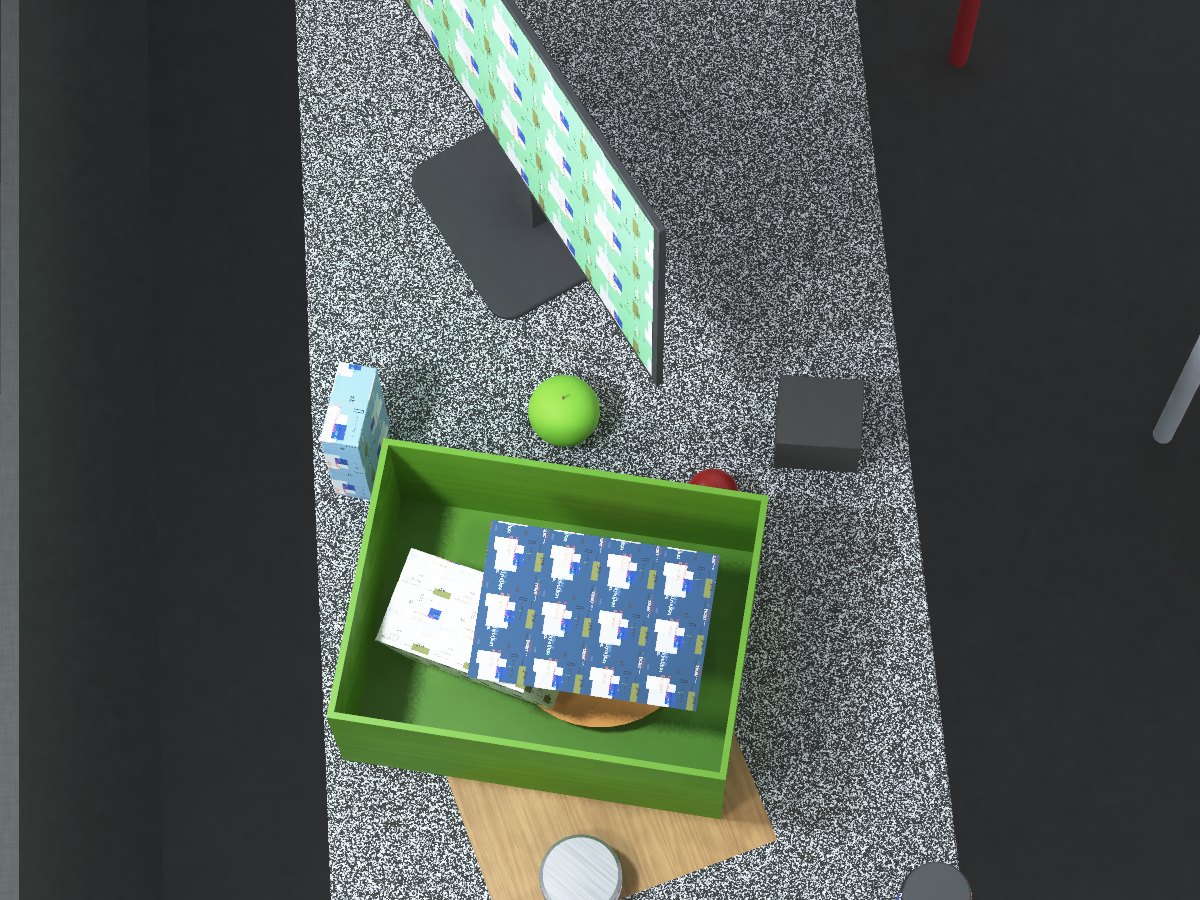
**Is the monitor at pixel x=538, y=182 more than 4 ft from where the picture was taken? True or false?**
true

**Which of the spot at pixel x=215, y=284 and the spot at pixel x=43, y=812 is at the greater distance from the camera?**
spot at pixel x=215, y=284

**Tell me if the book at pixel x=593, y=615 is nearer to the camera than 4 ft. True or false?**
false

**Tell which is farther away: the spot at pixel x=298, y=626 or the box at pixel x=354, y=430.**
spot at pixel x=298, y=626

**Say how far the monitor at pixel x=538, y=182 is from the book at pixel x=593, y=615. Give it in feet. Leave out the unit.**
1.5

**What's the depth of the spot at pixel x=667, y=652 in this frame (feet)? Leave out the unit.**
9.3

